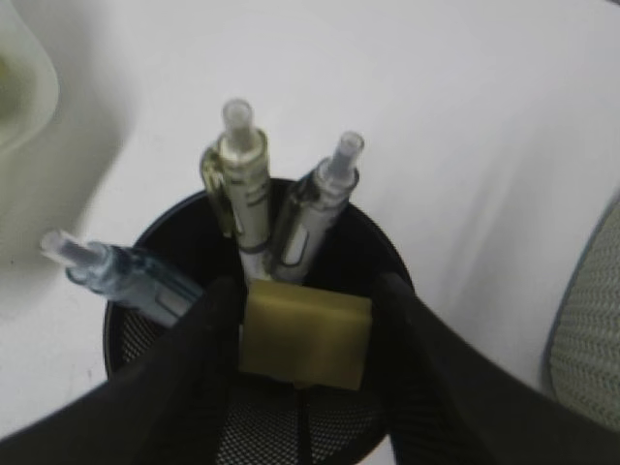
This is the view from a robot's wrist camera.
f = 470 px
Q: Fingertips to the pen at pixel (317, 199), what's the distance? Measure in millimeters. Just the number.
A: 35
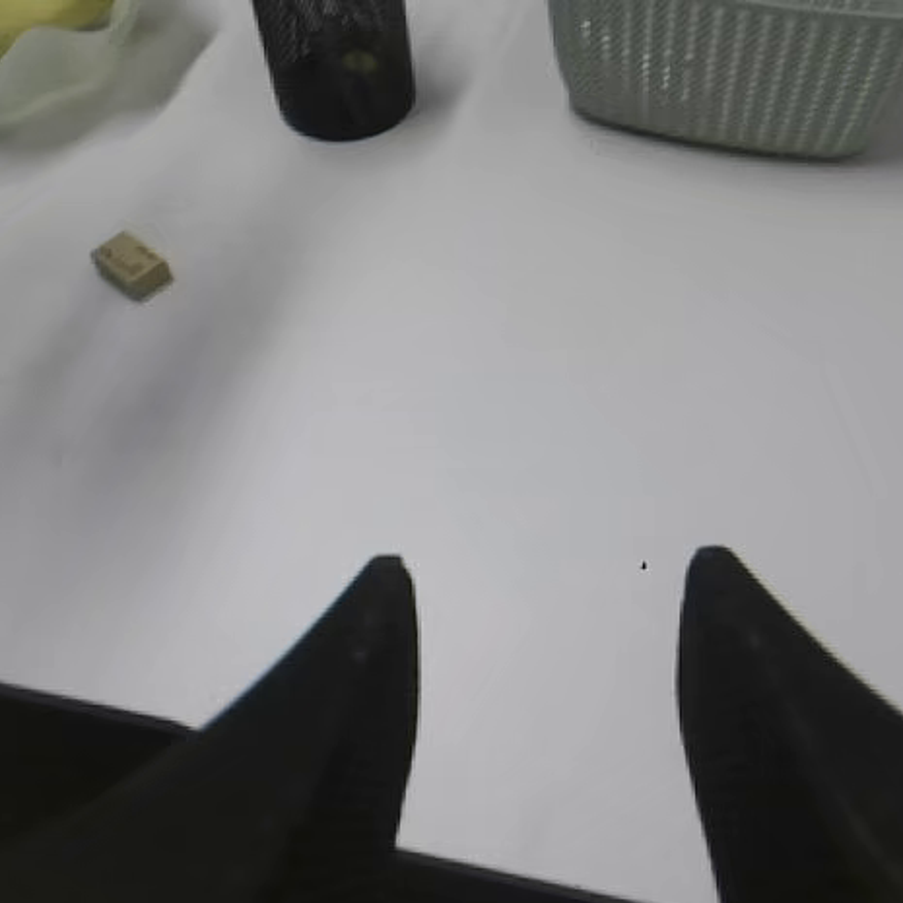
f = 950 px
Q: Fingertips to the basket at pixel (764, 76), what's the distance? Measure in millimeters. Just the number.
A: 388
